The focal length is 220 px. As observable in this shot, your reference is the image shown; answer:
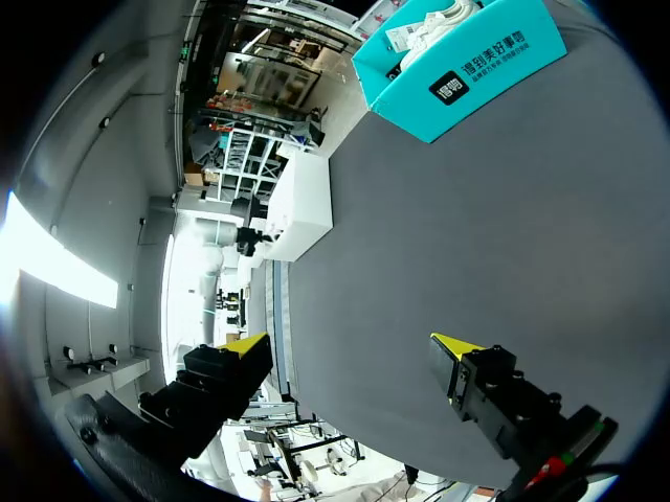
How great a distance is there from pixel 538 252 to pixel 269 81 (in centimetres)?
581.3

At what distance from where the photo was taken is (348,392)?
543 millimetres

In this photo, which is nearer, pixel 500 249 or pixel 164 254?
pixel 500 249

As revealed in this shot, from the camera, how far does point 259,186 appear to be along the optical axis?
4.330m

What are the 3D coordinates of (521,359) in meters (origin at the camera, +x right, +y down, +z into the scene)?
(0.235, 0.140, 0.209)

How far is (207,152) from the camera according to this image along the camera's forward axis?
272.7 centimetres

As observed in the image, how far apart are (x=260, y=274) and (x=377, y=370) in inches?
62.09

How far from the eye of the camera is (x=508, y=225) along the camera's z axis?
25.5 cm

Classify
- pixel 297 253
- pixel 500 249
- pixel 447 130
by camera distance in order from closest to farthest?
1. pixel 500 249
2. pixel 447 130
3. pixel 297 253

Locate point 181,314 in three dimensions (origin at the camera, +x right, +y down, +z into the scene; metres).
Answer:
(-3.530, 1.189, 3.484)

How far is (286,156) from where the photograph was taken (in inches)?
132.28

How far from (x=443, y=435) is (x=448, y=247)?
35.0 centimetres

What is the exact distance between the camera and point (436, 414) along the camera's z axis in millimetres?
304

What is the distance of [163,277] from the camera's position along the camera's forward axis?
11.130 ft

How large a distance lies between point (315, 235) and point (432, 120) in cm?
52.8

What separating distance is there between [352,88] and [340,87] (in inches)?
20.81

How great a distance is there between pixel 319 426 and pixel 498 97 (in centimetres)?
235.6

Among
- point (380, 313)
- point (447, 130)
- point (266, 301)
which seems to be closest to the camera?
point (447, 130)

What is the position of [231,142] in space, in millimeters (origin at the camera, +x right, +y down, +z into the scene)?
(-1945, -1879, 2863)

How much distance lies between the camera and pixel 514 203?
24.6cm

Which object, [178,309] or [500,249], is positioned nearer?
[500,249]

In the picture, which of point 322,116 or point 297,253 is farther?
point 322,116

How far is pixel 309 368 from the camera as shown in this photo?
0.779m
